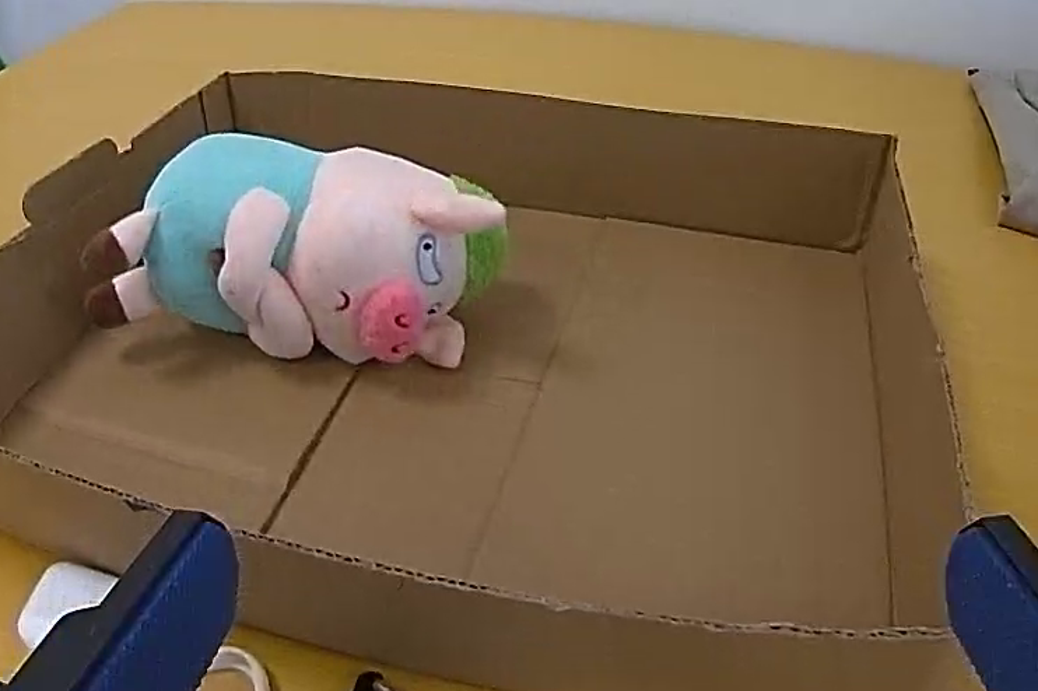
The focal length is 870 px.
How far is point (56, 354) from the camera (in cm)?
41.3
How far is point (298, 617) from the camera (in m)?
0.272
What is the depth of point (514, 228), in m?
0.547
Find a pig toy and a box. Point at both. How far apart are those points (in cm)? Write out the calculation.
Pig toy: at (351, 253), depth ≈ 39.7 cm
Box: at (677, 487), depth ≈ 37.2 cm
Difference in the image plane ≈ 18.2 cm
Depth difference = 39.7 - 37.2 = 2.5 cm
Total distance = sqrt(difference in the image plane^2 + depth difference^2) = sqrt(18.2^2 + 2.5^2) = 18.4 cm
